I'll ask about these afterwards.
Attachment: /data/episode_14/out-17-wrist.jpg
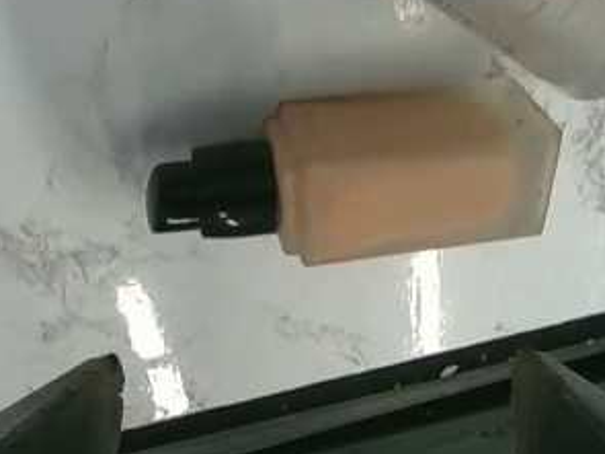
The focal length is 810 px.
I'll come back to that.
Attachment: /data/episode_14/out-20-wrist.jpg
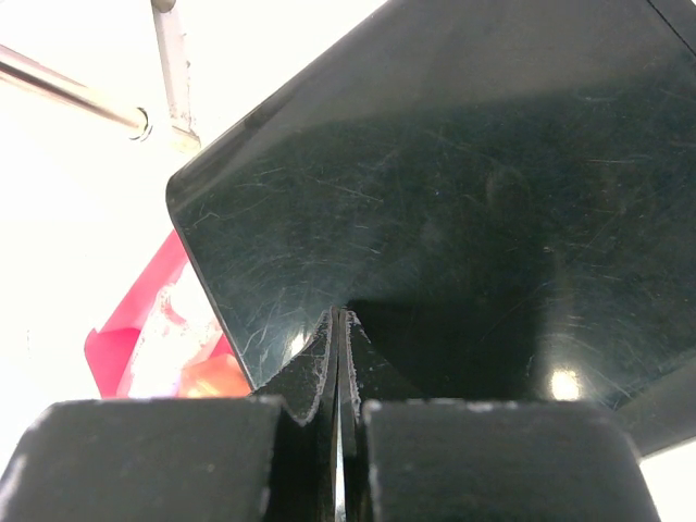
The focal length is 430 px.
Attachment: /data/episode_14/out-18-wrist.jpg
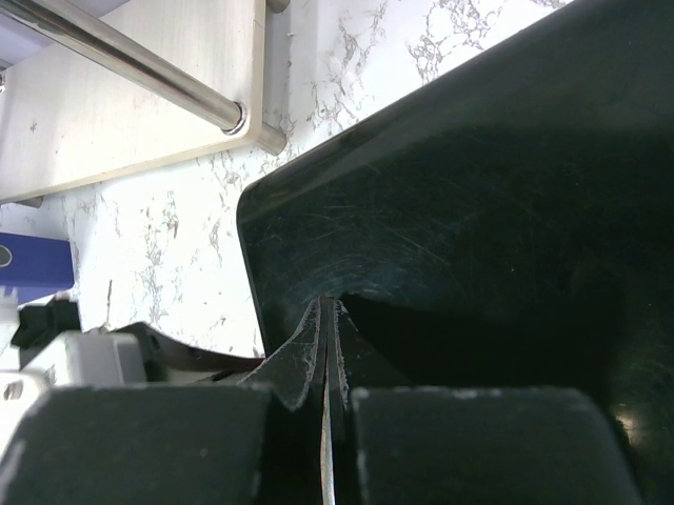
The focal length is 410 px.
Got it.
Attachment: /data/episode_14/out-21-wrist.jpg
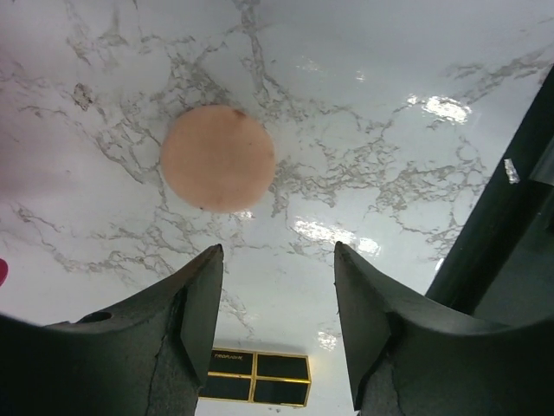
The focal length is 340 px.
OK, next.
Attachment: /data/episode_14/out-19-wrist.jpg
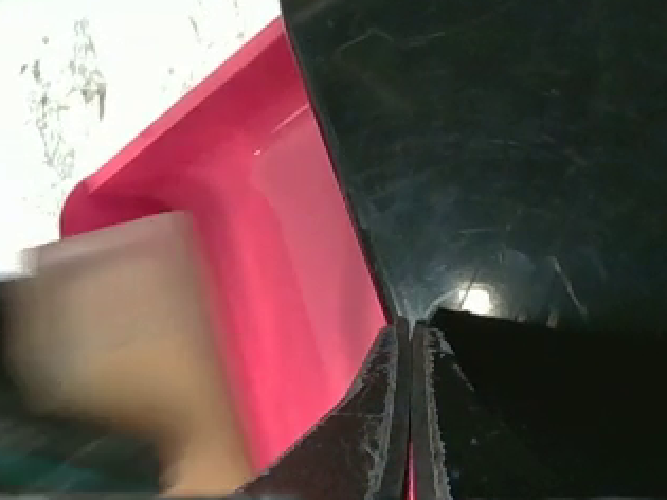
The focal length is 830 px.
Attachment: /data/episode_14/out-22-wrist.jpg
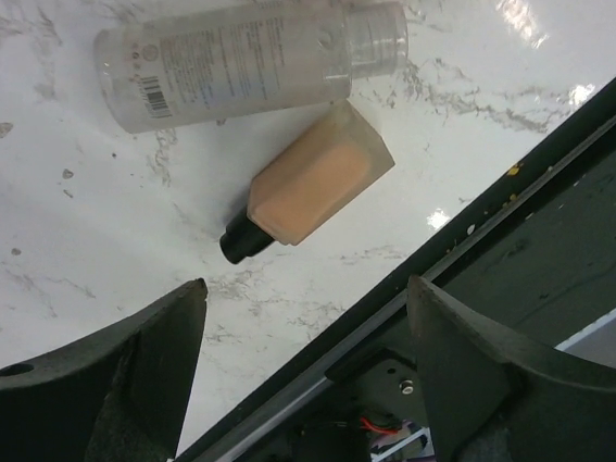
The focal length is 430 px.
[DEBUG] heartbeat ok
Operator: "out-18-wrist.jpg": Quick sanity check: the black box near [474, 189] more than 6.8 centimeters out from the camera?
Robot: Yep
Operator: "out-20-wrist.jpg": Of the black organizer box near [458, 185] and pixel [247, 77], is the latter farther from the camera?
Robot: Yep
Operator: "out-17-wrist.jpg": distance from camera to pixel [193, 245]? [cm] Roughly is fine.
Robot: Approximately 23 centimeters
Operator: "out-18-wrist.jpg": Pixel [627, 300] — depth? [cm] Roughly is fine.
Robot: Approximately 11 centimeters
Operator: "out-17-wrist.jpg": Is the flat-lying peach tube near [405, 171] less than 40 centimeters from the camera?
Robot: Yep
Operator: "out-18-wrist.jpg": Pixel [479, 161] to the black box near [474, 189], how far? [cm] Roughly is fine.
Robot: Approximately 1 centimeter
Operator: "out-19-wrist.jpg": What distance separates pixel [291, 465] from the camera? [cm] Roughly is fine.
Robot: Approximately 9 centimeters
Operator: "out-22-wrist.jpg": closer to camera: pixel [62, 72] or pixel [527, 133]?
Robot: Pixel [62, 72]
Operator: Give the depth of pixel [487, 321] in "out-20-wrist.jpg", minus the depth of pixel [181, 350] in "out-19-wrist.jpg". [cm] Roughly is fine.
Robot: -4 centimeters
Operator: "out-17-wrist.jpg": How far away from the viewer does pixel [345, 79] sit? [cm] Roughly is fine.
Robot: Approximately 21 centimeters
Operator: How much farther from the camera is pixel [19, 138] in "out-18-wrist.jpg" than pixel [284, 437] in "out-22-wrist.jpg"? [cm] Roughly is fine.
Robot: 20 centimeters
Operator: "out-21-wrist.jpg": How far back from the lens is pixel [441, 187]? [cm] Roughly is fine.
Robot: Approximately 20 centimeters
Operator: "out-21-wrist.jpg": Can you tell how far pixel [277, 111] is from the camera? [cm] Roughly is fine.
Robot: Approximately 18 centimeters
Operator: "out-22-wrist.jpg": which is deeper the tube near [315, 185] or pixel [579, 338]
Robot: Pixel [579, 338]
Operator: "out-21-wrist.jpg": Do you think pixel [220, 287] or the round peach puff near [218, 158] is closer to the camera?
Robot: Pixel [220, 287]
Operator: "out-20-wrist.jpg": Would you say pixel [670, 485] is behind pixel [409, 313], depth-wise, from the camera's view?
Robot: Yep
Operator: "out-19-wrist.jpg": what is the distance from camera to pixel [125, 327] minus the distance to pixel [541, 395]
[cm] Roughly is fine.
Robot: Approximately 3 centimeters
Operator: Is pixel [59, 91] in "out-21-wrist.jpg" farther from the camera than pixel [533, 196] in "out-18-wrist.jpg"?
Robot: Yep
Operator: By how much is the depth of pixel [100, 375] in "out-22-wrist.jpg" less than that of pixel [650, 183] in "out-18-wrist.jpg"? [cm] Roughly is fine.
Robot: 3 centimeters
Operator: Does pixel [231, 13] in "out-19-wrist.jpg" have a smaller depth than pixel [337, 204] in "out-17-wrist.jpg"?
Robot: Nope
